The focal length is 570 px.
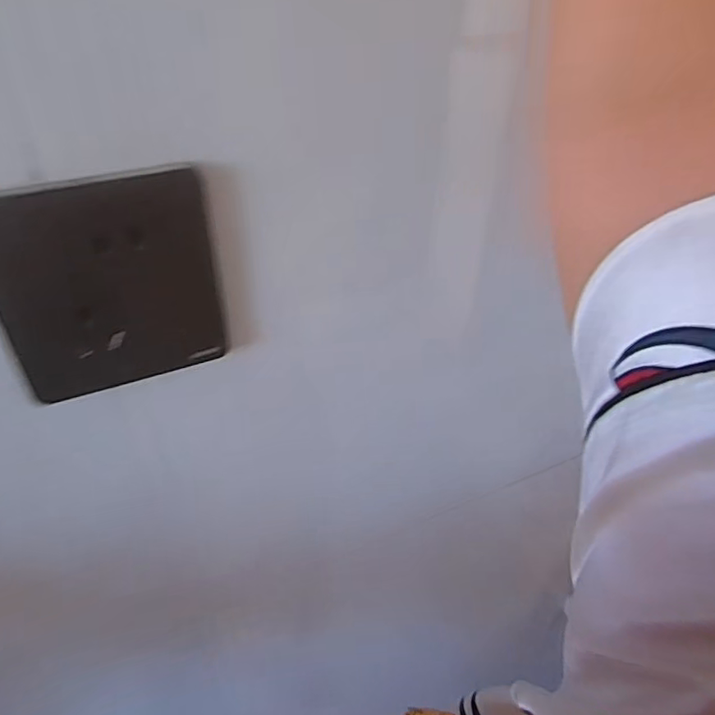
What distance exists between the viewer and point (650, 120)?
14.1cm

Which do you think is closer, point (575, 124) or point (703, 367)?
point (703, 367)

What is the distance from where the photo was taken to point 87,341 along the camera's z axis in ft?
0.752

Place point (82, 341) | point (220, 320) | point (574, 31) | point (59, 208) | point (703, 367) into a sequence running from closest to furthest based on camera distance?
point (703, 367)
point (574, 31)
point (59, 208)
point (82, 341)
point (220, 320)

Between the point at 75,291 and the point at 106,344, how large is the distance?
2.7 centimetres

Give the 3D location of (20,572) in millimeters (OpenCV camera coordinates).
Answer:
(-504, 321, 829)

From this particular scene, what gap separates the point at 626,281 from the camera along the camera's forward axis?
0.483 feet

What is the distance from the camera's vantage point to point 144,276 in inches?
9.03

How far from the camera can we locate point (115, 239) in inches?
8.48

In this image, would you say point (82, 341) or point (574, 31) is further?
point (82, 341)

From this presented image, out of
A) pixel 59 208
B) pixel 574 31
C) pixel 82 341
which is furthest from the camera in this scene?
pixel 82 341

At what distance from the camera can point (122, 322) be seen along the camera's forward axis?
234mm

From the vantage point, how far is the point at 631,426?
0.144 meters

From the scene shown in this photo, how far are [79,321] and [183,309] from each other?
4.2 centimetres

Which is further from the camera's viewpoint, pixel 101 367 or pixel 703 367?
pixel 101 367

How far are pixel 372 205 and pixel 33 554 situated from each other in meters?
0.724

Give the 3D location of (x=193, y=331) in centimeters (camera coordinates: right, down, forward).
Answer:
(-7.4, -1.2, 25.4)

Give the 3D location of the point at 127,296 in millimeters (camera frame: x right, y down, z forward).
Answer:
(-93, -24, 230)

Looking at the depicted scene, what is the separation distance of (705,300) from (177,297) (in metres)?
0.191

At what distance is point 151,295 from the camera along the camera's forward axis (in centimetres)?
23.5

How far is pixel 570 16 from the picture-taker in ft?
0.514

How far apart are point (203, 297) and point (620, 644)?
197 mm
